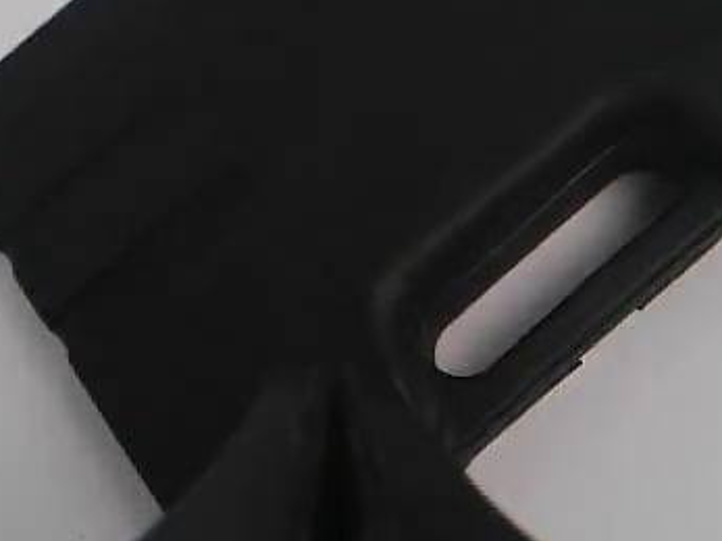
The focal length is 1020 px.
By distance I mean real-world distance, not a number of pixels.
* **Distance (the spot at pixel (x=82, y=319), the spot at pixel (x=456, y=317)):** 0.118 m
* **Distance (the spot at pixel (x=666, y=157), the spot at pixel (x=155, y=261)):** 0.156 m
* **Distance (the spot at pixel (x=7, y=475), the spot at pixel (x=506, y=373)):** 0.188 m
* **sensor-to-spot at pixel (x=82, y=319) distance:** 0.318 m
